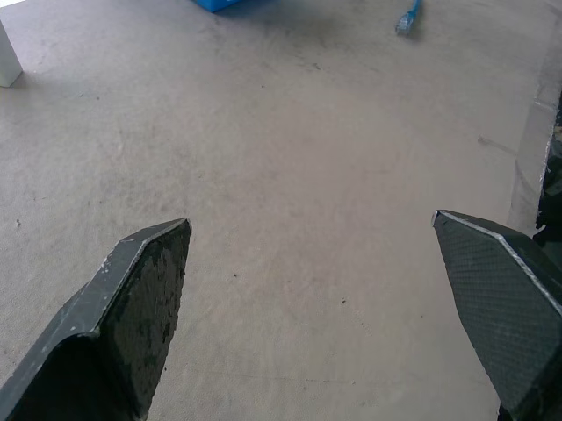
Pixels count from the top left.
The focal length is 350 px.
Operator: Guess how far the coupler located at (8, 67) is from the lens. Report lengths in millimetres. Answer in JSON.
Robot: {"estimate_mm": 184}
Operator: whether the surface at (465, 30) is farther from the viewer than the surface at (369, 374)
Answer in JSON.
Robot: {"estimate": true}
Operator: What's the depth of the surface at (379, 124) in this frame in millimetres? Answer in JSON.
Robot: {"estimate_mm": 232}
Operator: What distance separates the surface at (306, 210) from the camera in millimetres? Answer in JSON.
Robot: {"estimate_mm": 183}
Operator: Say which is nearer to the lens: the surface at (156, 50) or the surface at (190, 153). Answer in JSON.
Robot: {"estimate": "surface at (190, 153)"}
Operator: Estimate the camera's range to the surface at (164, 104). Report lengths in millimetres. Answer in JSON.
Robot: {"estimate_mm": 206}
